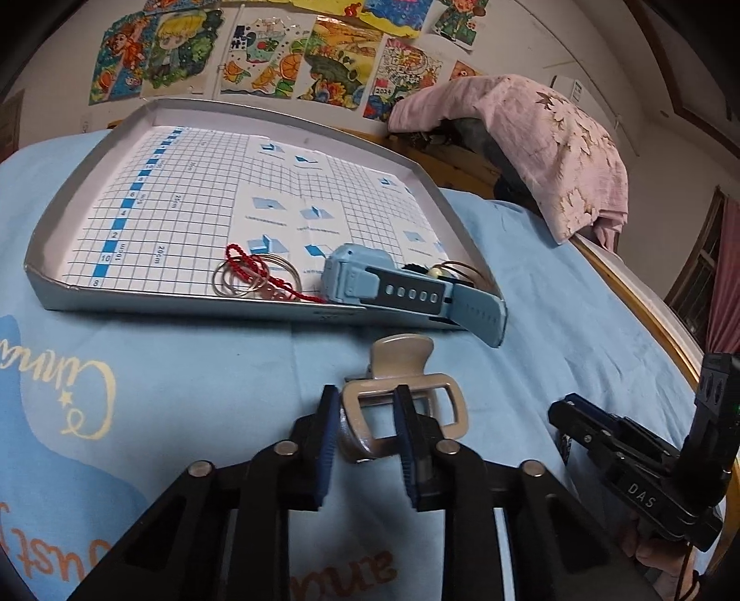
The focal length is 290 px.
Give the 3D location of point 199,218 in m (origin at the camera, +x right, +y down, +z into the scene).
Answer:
(-0.114, -0.071, 0.162)

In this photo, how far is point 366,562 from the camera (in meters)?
0.080

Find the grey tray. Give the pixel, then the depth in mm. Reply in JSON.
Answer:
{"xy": [162, 306], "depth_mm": 112}

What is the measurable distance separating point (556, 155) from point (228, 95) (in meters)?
0.994

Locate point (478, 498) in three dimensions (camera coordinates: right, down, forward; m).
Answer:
(0.027, 0.042, 0.056)

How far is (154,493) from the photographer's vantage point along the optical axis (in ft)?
0.237

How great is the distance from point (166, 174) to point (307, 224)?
5.13 inches

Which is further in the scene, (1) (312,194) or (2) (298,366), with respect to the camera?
(1) (312,194)

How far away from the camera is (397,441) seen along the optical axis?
0.337 ft

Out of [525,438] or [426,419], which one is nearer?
[426,419]

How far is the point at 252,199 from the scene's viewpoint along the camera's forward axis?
0.643ft

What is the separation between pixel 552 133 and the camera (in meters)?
0.389

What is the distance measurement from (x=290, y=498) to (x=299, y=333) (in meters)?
0.103

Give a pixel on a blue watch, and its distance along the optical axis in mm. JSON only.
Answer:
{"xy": [370, 277], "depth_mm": 144}

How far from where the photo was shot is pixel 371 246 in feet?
0.769

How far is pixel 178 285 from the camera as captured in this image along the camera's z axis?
136mm

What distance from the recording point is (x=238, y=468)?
0.071m

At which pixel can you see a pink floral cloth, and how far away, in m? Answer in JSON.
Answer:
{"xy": [533, 138], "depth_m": 0.416}

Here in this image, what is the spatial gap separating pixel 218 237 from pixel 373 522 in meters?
0.182

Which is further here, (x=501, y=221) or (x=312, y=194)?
(x=501, y=221)
